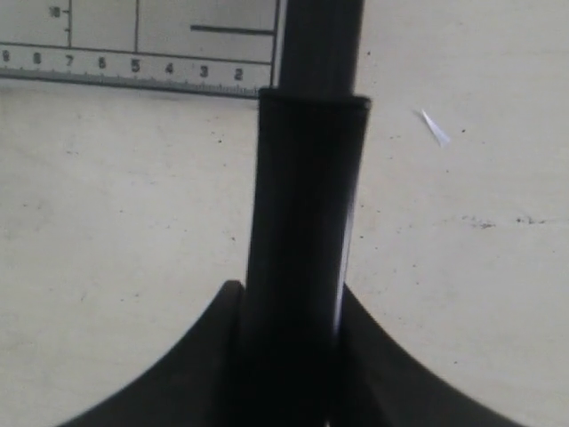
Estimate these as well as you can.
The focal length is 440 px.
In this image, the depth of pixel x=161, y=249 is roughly 18 cm.
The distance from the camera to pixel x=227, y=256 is 17 cm.
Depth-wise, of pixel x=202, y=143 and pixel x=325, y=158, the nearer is pixel x=325, y=158.
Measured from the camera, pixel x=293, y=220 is 8 cm away.
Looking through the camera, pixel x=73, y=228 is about 18 cm away.
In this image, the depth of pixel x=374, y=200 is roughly 16 cm.
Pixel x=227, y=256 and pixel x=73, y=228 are 6 cm apart.
